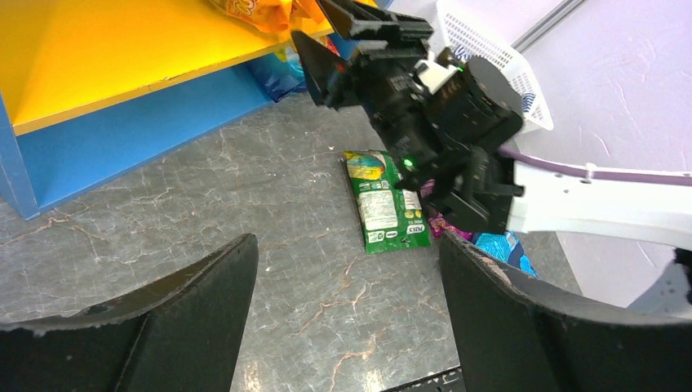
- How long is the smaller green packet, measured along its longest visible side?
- 15.8 cm
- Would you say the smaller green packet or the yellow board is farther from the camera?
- the smaller green packet
